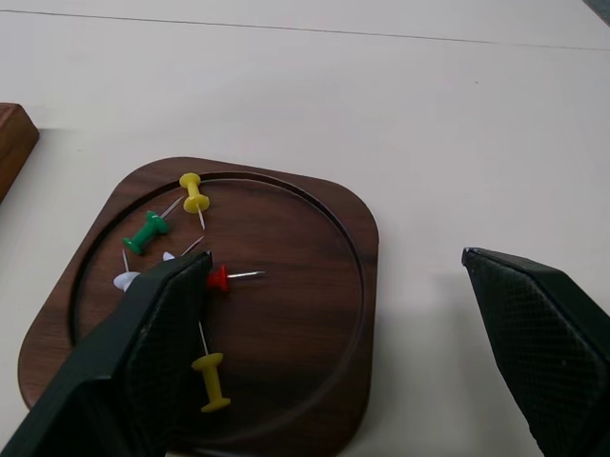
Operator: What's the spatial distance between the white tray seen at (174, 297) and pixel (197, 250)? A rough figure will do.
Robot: not in view
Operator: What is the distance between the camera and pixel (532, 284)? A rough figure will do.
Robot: 73 millimetres
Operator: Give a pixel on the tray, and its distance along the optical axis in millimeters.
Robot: (294, 314), 109 millimetres
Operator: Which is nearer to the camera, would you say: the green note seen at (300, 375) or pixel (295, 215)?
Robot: not in view
